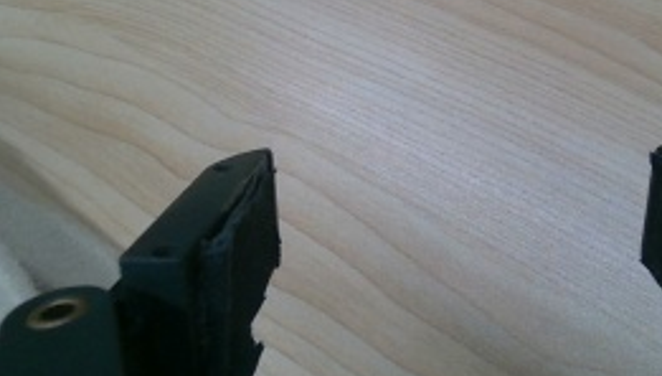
range to point (336, 80)	8 inches
point (145, 364) depth value	3 inches
foreground pick, point (69, 34) vs point (399, 87)	point (399, 87)
closer to camera (point (325, 107) vs point (610, 199))	point (610, 199)
3D dist point (325, 107) to point (389, 77)	1 inch
sensor-to-point (389, 77) distance	8 inches
